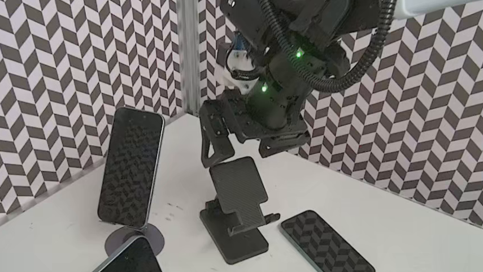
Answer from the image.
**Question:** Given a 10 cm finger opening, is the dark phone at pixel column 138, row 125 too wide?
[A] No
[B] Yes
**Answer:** A

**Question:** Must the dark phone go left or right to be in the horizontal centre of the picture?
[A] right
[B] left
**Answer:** A

